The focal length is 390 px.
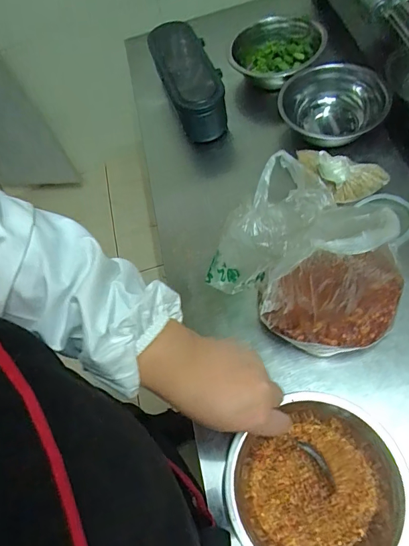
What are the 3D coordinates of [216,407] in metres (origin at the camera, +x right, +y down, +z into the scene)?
(0.010, 0.111, 0.325)

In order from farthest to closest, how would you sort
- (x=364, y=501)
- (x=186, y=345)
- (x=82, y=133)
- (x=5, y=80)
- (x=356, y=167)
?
(x=82, y=133) → (x=5, y=80) → (x=356, y=167) → (x=364, y=501) → (x=186, y=345)

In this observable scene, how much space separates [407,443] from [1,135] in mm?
1683

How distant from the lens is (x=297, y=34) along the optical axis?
2.337ft

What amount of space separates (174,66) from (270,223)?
418 millimetres

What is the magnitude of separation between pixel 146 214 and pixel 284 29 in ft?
3.404

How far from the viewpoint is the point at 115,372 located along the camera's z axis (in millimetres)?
282

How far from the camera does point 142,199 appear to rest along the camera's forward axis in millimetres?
1642

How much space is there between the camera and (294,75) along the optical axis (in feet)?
2.158

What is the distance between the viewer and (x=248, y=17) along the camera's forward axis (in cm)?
89.9

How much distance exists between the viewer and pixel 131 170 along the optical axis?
1637mm

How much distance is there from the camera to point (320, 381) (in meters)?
0.474

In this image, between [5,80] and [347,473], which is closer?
[347,473]

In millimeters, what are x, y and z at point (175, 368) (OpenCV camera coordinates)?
(-24, 78, 320)

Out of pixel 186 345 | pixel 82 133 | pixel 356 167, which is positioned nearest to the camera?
pixel 186 345

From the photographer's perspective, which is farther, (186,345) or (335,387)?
(335,387)

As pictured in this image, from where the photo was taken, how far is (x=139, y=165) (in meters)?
1.608

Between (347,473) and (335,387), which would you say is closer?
(347,473)

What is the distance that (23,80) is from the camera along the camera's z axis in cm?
127.6

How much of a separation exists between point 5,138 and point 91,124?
371mm

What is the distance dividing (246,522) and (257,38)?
76.7 centimetres

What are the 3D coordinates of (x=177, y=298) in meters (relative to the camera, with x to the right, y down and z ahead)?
(-0.025, 0.023, 0.356)

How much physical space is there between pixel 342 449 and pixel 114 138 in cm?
143.7
